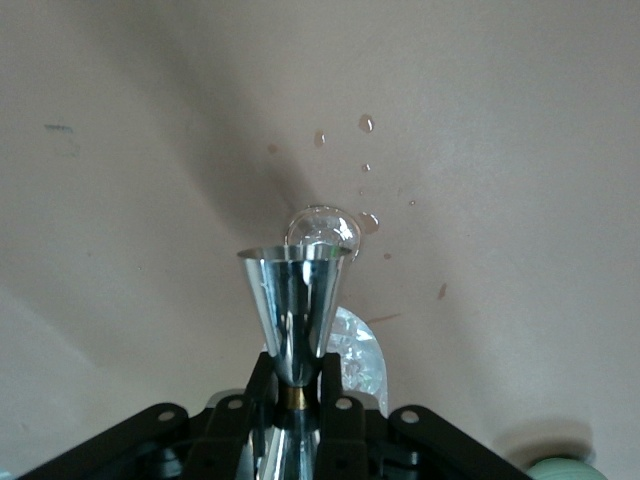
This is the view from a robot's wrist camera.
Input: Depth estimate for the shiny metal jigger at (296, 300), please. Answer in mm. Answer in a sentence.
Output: I'd estimate 139 millimeters.
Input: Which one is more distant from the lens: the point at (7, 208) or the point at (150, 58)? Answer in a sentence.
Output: The farther one is the point at (7, 208).
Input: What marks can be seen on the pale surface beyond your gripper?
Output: Wet droplets and small brownish stains
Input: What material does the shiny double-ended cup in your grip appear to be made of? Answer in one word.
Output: Metal
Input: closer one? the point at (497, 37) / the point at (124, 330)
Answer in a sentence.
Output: The point at (497, 37) sits closer.
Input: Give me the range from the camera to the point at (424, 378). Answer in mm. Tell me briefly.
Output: About 458 millimeters from the camera.
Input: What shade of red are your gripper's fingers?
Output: They're black, not red.
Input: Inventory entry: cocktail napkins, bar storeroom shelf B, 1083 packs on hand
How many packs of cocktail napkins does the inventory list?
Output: 1083 packs
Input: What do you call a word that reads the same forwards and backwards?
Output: A word that reads the same in both directions is called a palindrome.
